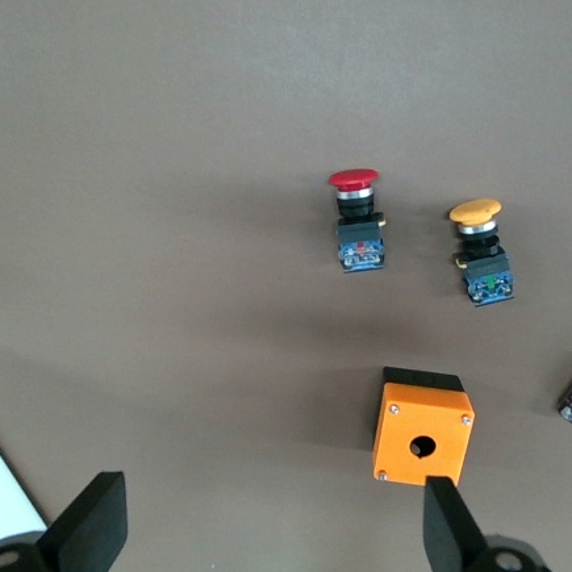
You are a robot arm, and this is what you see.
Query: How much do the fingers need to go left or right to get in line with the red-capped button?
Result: I'd say 41 millimeters to the right.
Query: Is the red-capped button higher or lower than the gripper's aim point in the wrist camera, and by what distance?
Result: Move 126 millimeters up.
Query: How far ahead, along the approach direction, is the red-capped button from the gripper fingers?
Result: It's 235 millimeters.
